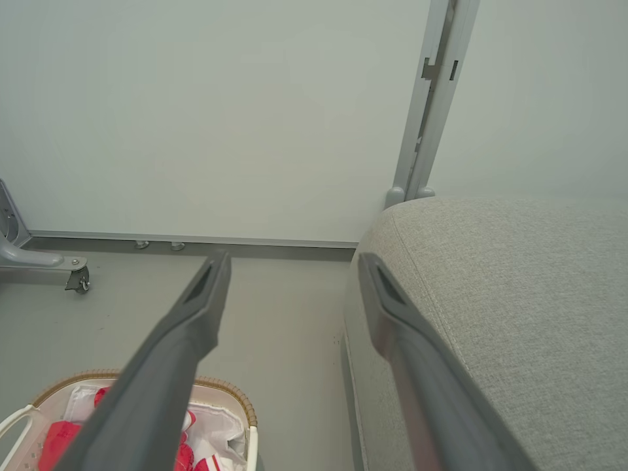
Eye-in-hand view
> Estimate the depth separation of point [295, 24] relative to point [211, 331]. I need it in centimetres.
49.5 centimeters
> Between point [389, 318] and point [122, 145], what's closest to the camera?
point [389, 318]
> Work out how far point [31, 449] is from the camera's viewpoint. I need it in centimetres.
35.5 centimeters
